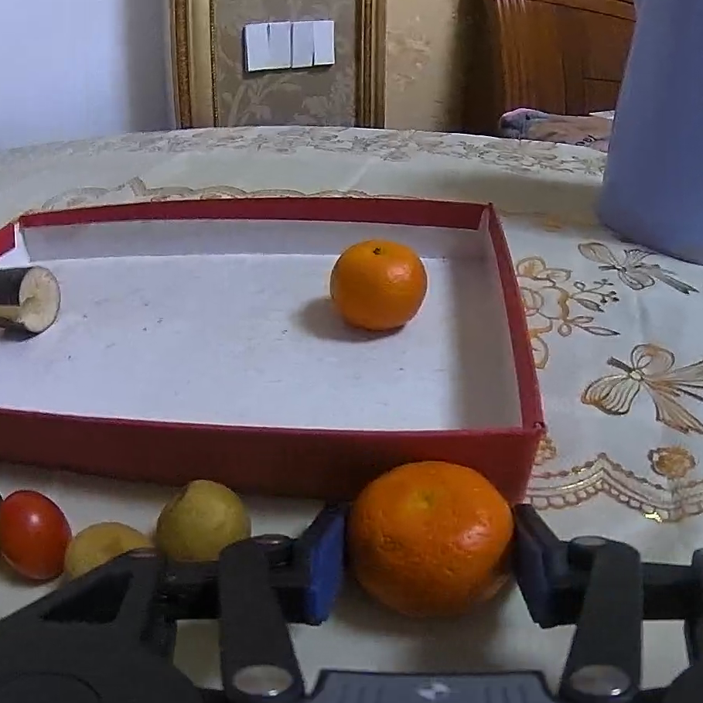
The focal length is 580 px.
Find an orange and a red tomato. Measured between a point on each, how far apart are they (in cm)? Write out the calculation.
Orange: pixel (428, 528), depth ≈ 12.0 cm
Red tomato: pixel (32, 528), depth ≈ 13.3 cm
Gap in the image plane ≈ 11.5 cm
Depth gap = 13.3 - 12.0 = 1.3 cm
Total distance = √(gap in the image plane² + depth gap²) = √(11.5² + 1.3²) = 11.6 cm
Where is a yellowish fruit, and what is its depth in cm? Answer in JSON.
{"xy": [205, 518], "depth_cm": 14.0}
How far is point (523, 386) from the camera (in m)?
0.188
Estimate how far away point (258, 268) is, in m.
0.305
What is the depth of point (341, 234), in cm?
31.5
